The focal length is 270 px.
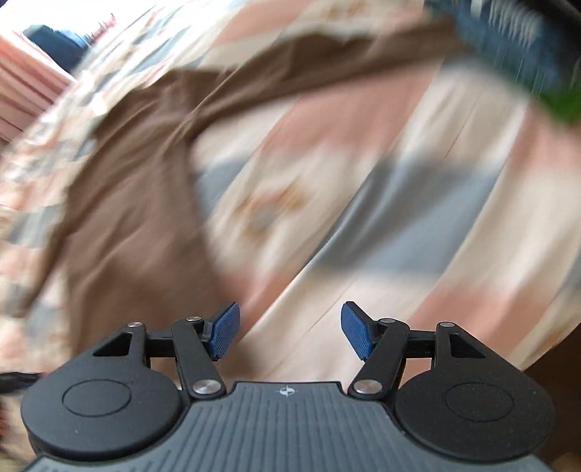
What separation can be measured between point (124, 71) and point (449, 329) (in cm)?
92.9

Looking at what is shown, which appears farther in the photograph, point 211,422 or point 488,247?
point 488,247

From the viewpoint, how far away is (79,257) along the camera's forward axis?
37.3 cm

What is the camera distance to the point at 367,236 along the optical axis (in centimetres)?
23.1

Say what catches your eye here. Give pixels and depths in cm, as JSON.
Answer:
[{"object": "soft brown garment", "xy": [134, 203], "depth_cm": 34.1}]

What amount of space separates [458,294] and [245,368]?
195 millimetres

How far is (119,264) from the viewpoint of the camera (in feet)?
1.043

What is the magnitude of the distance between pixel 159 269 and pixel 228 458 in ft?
0.941

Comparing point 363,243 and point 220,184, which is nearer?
point 363,243

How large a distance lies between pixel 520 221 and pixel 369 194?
0.152 metres

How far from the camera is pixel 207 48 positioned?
0.381m

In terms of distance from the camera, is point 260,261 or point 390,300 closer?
point 390,300

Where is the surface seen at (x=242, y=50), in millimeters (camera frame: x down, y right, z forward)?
(-318, -76, 350)

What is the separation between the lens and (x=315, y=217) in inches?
9.76

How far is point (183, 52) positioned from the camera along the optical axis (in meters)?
0.421

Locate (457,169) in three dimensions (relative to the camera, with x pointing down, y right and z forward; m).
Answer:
(-0.075, 0.161, 0.218)

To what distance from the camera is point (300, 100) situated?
28.4 cm

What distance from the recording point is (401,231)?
0.224 meters
